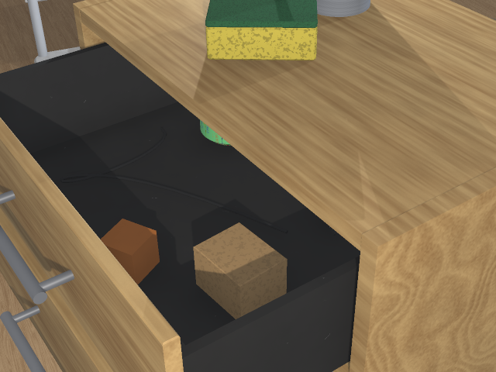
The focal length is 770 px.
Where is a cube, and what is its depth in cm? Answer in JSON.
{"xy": [133, 248], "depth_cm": 65.0}
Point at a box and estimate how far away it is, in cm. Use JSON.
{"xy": [239, 270], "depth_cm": 61.4}
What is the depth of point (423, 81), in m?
0.664
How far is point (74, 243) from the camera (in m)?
0.551
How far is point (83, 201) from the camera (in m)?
0.762
